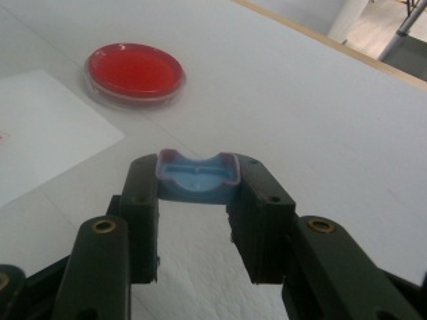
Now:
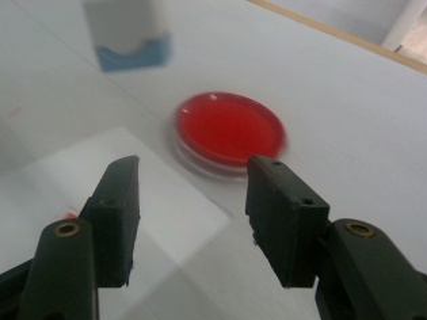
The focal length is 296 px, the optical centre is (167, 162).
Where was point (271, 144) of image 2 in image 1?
[170, 82]
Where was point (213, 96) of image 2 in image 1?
[122, 46]
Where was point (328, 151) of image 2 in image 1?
[223, 94]
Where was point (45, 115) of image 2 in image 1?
out of view
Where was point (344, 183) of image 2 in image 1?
[230, 116]
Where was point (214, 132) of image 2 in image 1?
[121, 72]
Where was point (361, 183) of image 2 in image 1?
[244, 117]
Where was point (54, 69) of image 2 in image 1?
out of view
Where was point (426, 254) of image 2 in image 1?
[281, 163]
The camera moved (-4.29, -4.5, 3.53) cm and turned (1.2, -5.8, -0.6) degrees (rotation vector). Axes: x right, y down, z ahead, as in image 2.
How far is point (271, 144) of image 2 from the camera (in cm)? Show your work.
Match in image 1: (170, 82)
Lens distortion: small
With the camera's turn undone = (170, 82) rotated by (-1.2, 5.8, 0.6) degrees = (201, 88)
Parallax in x = 201 - 271 = -70 px
Pixels from centre = 201 - 167 = 34 px
Depth = (focal length * move right - pixels from centre * move ahead) / parallax = (296 * (-4.29) - 34 * 3.53) / (-70) = (-1269.84 - 120.02) / (-70) = -1389.86 / (-70) = 19.9 cm
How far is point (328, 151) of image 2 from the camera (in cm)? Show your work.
Match in image 1: (223, 94)
Lens distortion: small
With the camera's turn undone = (223, 94) rotated by (-1.2, 5.8, 0.6) degrees = (255, 100)
Parallax in x = 255 - 328 = -73 px
Pixels from centre = 255 - 167 = 88 px
Depth = (focal length * move right - pixels from centre * move ahead) / parallax = (296 * (-4.29) - 88 * 3.53) / (-73) = (-1269.84 - 310.64) / (-73) = -1580.48 / (-73) = 21.7 cm
